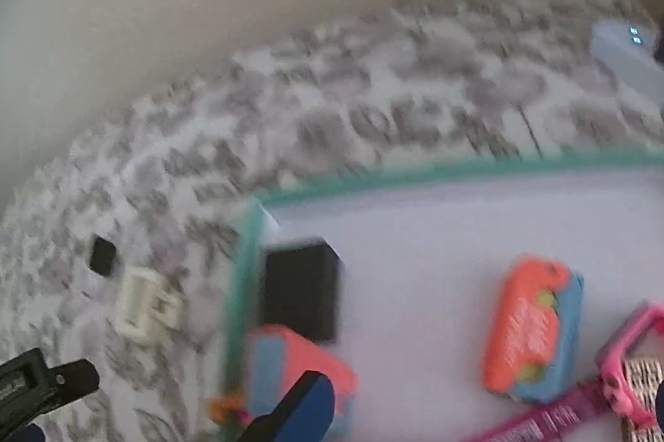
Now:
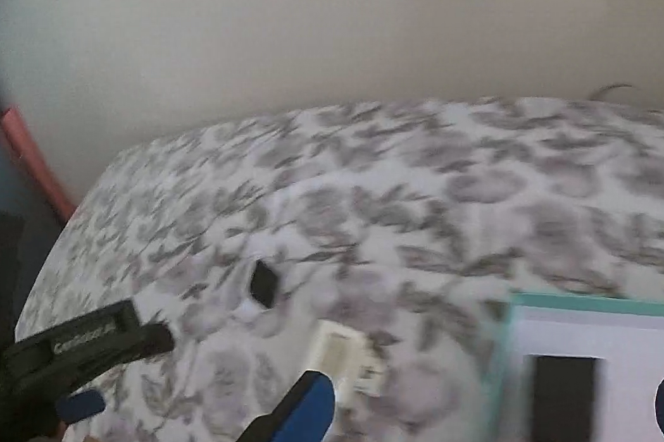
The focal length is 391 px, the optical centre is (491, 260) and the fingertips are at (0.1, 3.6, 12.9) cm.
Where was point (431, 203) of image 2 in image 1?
[218, 142]
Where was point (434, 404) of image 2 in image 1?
[214, 322]
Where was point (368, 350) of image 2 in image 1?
[168, 287]
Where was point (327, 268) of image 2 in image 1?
[142, 225]
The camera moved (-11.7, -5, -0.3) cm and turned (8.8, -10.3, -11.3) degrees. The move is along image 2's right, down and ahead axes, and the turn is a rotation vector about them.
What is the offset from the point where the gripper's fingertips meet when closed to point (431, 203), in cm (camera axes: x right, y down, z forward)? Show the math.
Same point in image 1: (218, 142)
Lens distortion: too large to triangulate
Depth by eye ~ 33.4 cm
Right of the camera ~ -5.3 cm
Down from the camera ~ -4.9 cm
From the fingertips = (right, down, depth) - fingertips = (-5.3, -4.9, 33.4) - (0.1, 3.6, 12.9) = (-5.4, -8.5, 20.5) cm
Between the fingers? no
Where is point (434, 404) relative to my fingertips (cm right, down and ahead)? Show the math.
Same point in image 1: (214, 322)
Lens distortion: too large to triangulate
Depth by eye ~ 23.7 cm
Right of the camera ~ -3.7 cm
Down from the camera ~ 9.3 cm
From the fingertips = (right, down, depth) - fingertips = (-3.7, 9.3, 23.7) - (0.1, 3.6, 12.9) = (-3.8, 5.7, 10.8) cm
Between the fingers? no
